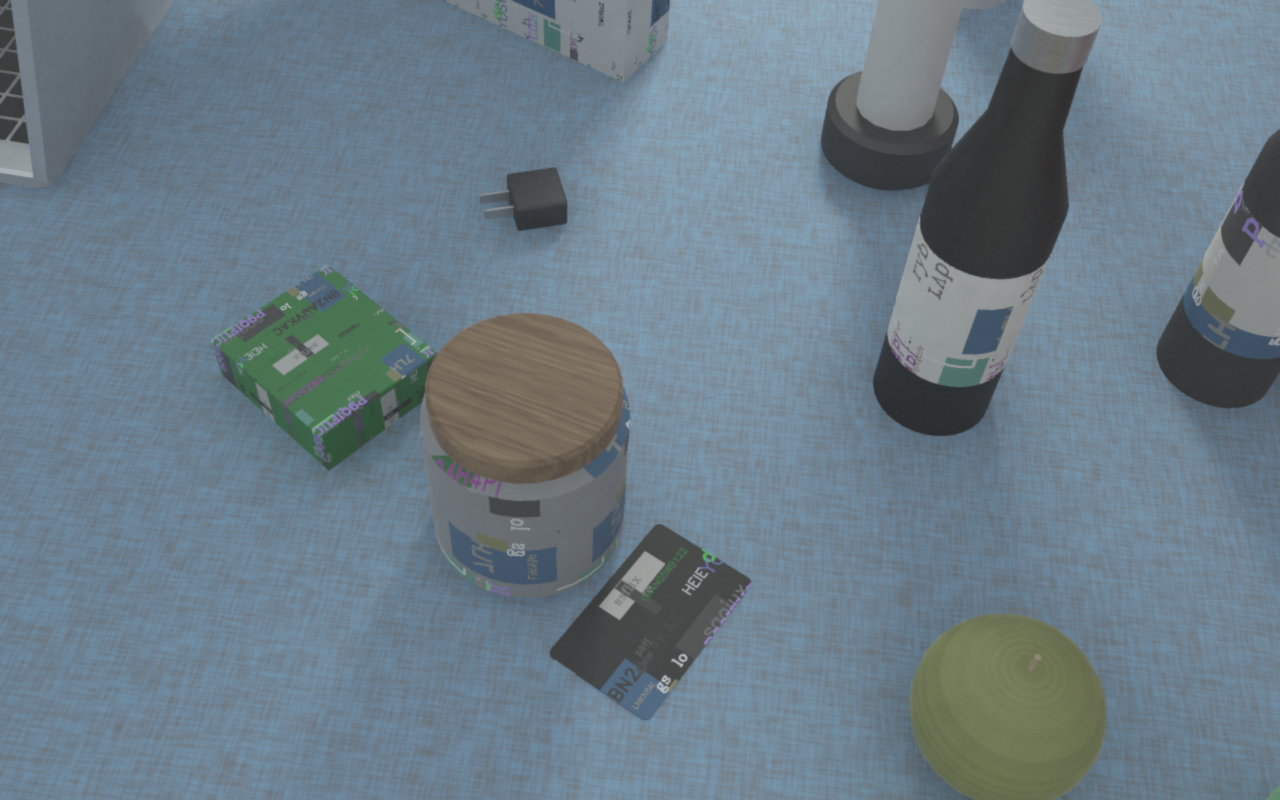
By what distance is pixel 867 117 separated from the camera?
763mm

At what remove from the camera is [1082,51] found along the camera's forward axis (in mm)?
505

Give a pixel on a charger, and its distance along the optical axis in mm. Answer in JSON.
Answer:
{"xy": [530, 200], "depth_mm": 735}

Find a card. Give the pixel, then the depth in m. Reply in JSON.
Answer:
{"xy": [650, 621], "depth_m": 0.597}

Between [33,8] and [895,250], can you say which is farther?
[895,250]

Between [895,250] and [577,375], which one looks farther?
[895,250]

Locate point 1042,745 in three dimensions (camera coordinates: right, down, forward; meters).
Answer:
(0.152, 0.131, 0.504)

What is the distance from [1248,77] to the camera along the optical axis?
33.87 inches

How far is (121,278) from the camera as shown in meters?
0.711

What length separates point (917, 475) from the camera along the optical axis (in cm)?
65.5

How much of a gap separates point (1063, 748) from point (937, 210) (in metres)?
0.227

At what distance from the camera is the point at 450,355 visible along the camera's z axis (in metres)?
0.553

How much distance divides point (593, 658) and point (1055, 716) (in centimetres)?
19.5

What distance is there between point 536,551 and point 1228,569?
12.92 inches

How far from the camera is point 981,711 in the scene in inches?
20.03

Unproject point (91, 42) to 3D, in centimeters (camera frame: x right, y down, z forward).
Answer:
(-30.5, -19.9, 74.0)

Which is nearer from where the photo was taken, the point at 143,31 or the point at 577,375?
the point at 577,375

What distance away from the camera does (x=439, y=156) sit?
78.0 centimetres

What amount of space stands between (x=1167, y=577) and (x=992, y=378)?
123 mm
